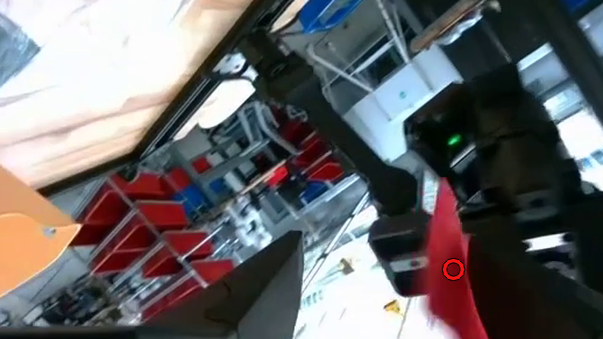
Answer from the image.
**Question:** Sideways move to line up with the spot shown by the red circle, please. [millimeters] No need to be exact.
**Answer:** right by 19 millimeters

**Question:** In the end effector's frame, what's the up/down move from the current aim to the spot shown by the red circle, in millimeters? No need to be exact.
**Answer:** down by 5 millimeters

